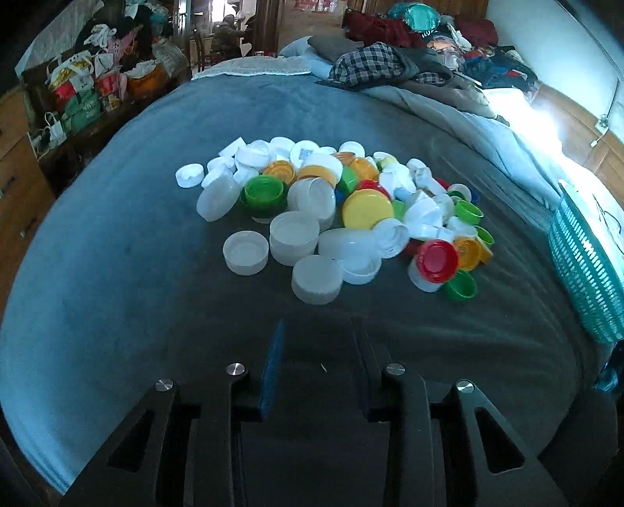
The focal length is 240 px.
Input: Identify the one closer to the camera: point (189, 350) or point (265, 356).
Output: point (265, 356)
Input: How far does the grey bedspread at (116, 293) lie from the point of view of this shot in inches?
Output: 5.0
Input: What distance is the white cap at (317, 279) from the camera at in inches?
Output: 5.7
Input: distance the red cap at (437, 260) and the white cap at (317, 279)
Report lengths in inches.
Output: 3.3
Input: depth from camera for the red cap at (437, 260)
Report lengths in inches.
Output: 5.8
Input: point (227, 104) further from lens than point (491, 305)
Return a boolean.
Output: true
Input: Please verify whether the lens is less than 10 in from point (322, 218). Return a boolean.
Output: true
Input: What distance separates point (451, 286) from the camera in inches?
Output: 6.2
